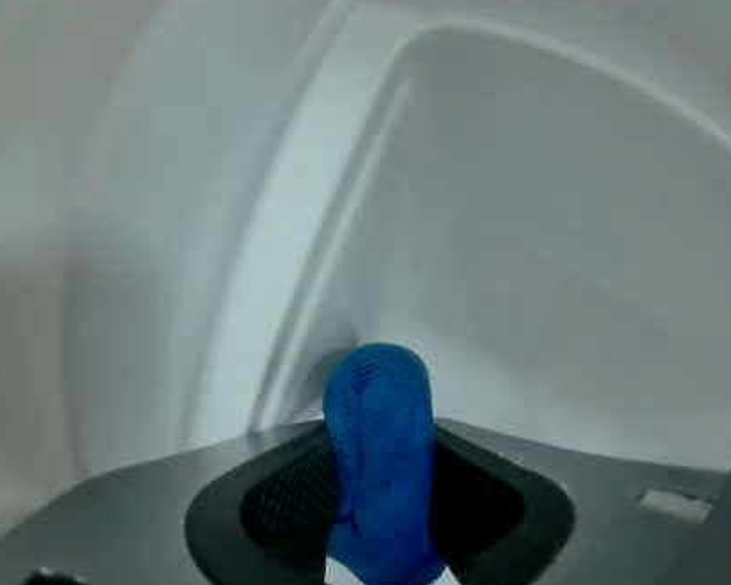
Roughly how far is pixel x=346, y=432 from pixel x=317, y=508 in the actual scene?
[A] 0.02 metres [B] 0.03 metres
[B] 0.03 metres
How far does pixel x=346, y=432 lie from the point of view of this shot?
[A] 0.16 metres [B] 0.09 metres
[B] 0.09 metres
Estimate how far from the lens pixel x=359, y=488 is.
[A] 0.02 metres [B] 0.09 metres [C] 0.04 metres [D] 0.01 metres
[B] 0.09 metres
Which is closer: pixel x=562, y=315, pixel x=406, y=440?
[A] pixel x=562, y=315 [B] pixel x=406, y=440
[B] pixel x=406, y=440
Roughly how far is pixel x=359, y=488 from pixel x=404, y=506 in the actual scene? A rough figure will do.
0.02 metres.
